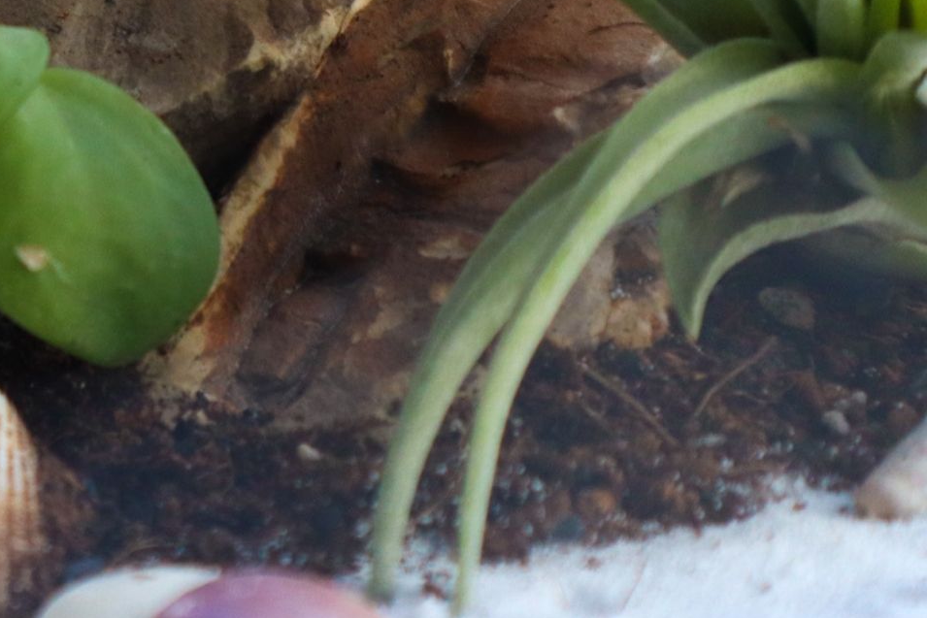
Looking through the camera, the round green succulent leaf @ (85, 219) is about 9.5 inches away.
